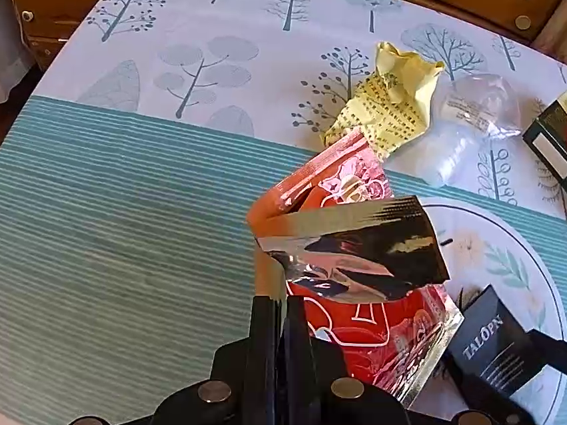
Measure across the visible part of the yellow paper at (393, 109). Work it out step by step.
Physical size ≈ 6.0 cm
Edges: (356, 87), (426, 129)
Size in the image = sqrt((426 - 356)^2 + (129 - 87)^2) = 82 px
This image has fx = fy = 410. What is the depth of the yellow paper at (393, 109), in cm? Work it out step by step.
Distance from the camera = focal length * physical size / size in the image = 410 * 6.0 / 82 = 30.0 cm
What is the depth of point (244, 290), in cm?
23.4
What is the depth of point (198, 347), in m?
0.216
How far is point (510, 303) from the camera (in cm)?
24.2
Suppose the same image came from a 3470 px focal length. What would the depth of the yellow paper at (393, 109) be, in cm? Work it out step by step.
Distance from the camera = focal length * physical size / size in the image = 3470 * 6.0 / 82 = 253.9 cm
